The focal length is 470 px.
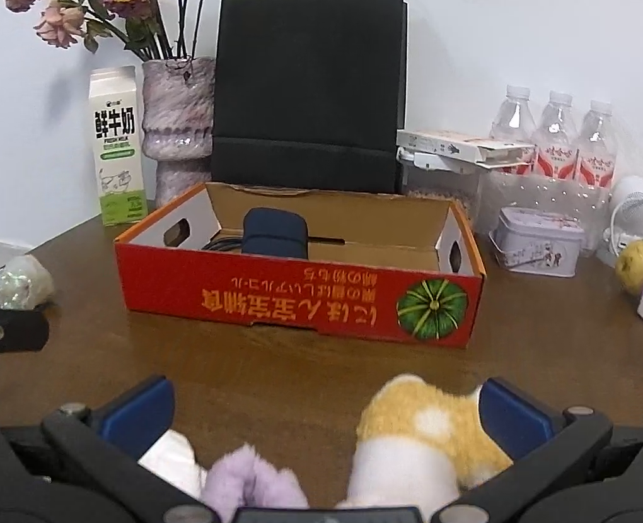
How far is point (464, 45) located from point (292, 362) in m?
0.500

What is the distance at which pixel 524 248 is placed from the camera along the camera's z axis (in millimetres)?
533

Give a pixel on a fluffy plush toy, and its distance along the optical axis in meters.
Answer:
(422, 440), 0.220 meters

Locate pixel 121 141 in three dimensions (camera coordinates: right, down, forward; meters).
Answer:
(-0.288, -0.174, 0.619)

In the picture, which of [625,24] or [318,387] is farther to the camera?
[625,24]

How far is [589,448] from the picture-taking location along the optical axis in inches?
2.70

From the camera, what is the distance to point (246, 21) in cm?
55.5

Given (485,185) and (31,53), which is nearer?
(485,185)

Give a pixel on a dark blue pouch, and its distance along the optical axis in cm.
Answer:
(274, 231), 49.4 cm

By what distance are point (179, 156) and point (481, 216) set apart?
1.414 ft

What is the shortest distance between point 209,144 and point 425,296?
0.407 metres

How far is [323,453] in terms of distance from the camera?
278 mm

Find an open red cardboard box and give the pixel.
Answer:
(302,301)

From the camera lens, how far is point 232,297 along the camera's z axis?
403 millimetres

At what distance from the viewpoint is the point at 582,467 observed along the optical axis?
6.8cm

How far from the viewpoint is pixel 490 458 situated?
0.217 meters

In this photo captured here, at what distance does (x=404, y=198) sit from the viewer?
57.1cm

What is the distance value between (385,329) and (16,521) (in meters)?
0.361

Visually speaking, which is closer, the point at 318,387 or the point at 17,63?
the point at 318,387

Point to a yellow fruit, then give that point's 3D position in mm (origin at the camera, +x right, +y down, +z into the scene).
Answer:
(640, 263), at (375, 1, 461)

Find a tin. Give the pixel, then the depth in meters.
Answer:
[539,244], 0.528 meters

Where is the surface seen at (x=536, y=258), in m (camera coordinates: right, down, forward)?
(0.264, -0.004, 0.535)

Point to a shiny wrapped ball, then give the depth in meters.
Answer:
(22, 282), 0.390 meters
